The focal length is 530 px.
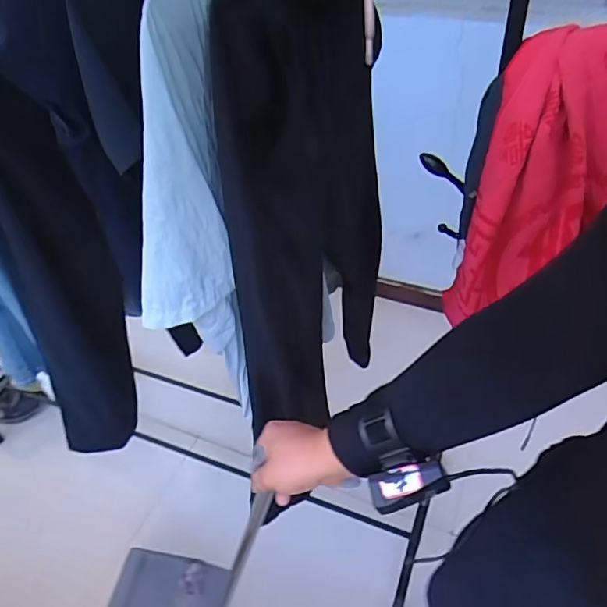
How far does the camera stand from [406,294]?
2083mm

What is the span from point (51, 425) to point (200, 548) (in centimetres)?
65.3

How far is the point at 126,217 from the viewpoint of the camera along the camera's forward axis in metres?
0.76

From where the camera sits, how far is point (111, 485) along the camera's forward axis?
5.728 ft

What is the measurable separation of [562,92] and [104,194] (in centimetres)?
56.3

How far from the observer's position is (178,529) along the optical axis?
1808 millimetres

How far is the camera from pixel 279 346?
0.75 metres

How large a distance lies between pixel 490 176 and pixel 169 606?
100.2 cm

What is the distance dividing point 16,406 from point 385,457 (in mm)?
1580

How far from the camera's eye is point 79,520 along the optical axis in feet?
5.70

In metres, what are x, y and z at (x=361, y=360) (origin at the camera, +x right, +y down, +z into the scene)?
(0.148, 0.144, 1.347)

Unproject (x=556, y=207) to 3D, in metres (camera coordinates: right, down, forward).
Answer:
(0.288, -0.109, 0.601)

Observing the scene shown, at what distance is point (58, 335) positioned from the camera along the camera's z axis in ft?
3.07

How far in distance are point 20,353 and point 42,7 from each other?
79.1 cm

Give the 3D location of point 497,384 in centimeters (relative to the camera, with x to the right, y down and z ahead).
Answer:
(16.3, 6.8, 44.6)

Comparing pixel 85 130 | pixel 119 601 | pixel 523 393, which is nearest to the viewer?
pixel 523 393

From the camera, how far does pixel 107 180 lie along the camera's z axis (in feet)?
2.25

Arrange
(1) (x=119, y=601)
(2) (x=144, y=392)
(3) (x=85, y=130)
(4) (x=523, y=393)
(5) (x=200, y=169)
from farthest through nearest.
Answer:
(2) (x=144, y=392)
(1) (x=119, y=601)
(3) (x=85, y=130)
(5) (x=200, y=169)
(4) (x=523, y=393)

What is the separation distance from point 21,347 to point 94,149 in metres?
0.64

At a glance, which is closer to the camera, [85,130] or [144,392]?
[85,130]

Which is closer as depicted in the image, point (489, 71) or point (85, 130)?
point (85, 130)

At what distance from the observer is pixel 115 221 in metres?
0.76

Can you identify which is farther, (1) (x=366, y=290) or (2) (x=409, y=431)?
(1) (x=366, y=290)
